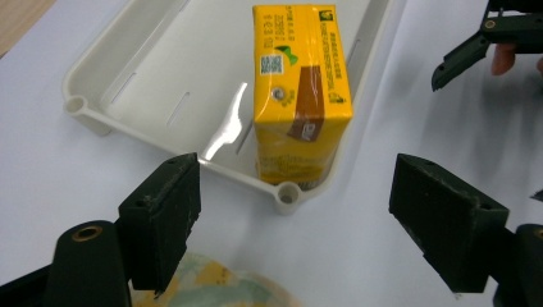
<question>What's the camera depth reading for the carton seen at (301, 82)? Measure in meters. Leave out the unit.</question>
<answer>0.117</answer>
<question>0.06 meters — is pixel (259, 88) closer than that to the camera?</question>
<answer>No.</answer>
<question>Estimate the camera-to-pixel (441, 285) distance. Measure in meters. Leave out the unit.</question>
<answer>0.189</answer>
